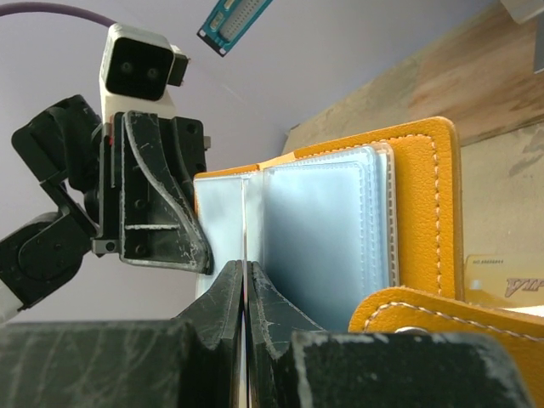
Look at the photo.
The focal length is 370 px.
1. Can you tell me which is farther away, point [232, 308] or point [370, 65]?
point [370, 65]
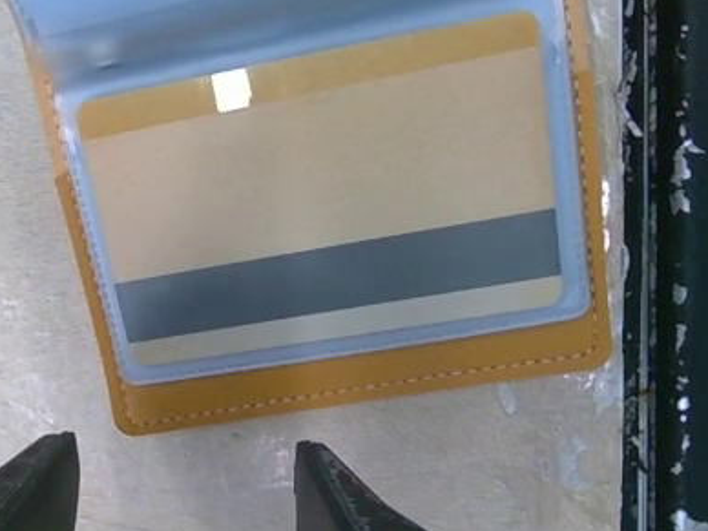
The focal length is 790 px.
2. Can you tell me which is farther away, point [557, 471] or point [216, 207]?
point [557, 471]
